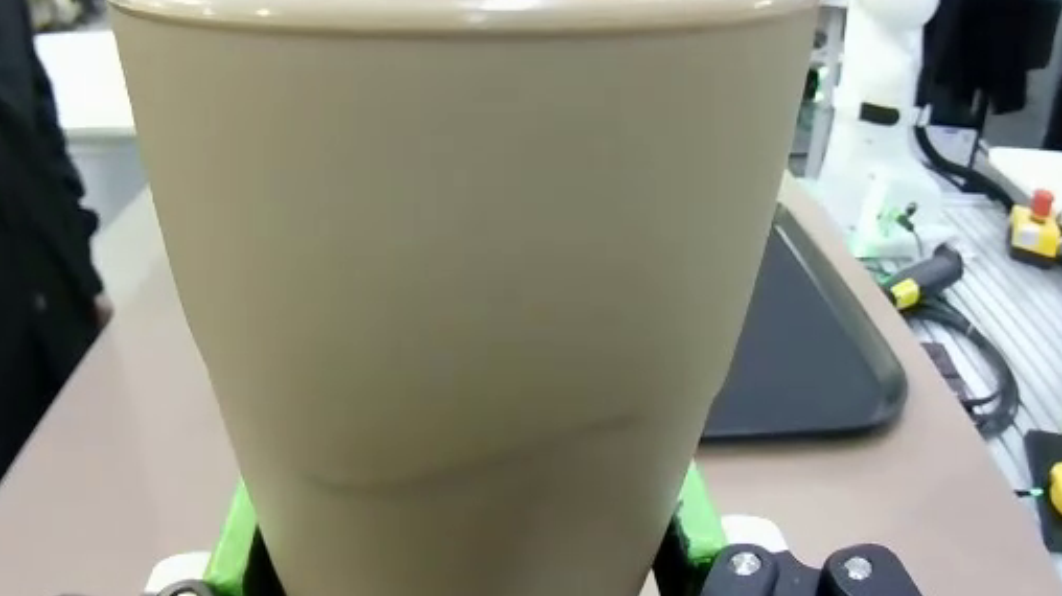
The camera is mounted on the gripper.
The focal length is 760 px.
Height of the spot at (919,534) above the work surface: 0 mm
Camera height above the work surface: 303 mm
